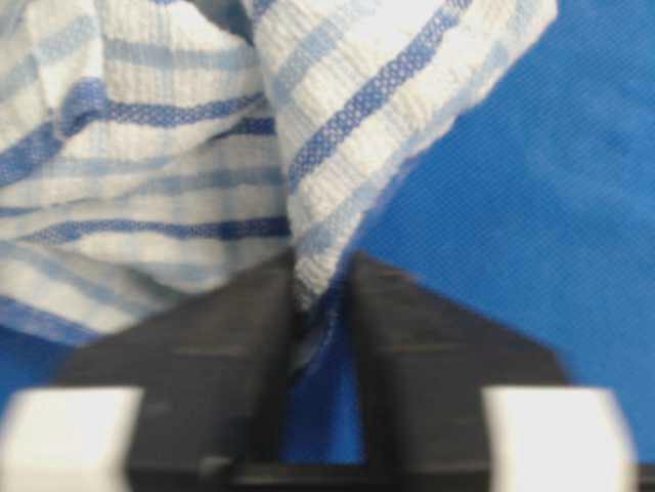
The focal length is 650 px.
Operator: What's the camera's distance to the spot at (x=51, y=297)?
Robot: 134 millimetres
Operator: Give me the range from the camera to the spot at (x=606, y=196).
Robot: 153 millimetres
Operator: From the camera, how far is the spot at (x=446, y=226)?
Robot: 151 millimetres
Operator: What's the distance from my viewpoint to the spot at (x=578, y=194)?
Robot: 153 millimetres
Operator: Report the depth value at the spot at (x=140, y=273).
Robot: 135 millimetres
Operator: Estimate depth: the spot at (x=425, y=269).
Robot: 149 millimetres
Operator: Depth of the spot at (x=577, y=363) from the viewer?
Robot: 147 millimetres
